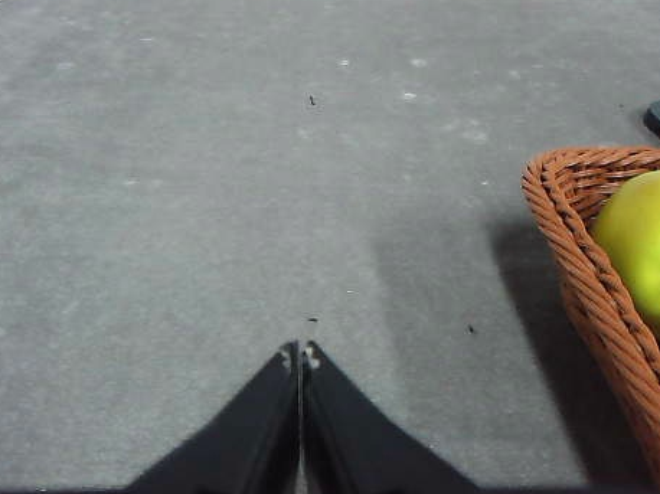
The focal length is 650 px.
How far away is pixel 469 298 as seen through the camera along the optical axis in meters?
0.32

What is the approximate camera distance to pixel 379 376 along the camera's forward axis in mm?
280

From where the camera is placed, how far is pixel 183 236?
354 millimetres

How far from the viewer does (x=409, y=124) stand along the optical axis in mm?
474

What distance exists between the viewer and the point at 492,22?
666mm

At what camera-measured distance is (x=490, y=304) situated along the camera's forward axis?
31.9 centimetres

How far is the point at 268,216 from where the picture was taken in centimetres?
37.3

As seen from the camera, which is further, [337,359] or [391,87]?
[391,87]

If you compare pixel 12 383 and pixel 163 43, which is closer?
pixel 12 383

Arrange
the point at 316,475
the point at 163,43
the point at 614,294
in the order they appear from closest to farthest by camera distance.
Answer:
the point at 316,475 → the point at 614,294 → the point at 163,43

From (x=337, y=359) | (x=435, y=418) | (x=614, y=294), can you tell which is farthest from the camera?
(x=337, y=359)

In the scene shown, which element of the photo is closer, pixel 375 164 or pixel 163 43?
pixel 375 164

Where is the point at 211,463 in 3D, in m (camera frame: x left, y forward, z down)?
(0.015, 0.084, 0.028)

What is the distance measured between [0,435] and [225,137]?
0.843 ft

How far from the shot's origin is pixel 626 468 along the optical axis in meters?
0.25

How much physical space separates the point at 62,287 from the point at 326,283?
0.426 feet

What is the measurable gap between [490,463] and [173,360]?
0.14 m

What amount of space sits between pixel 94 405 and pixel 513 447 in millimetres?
164

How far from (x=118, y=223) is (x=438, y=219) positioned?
18.1 centimetres

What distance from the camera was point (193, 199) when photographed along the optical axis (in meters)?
0.39

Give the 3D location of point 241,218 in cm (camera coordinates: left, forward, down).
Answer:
(5.1, 37.2, -1.7)

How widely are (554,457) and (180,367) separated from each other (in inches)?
5.98

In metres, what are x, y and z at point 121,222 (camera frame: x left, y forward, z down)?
(0.117, 0.364, -0.014)
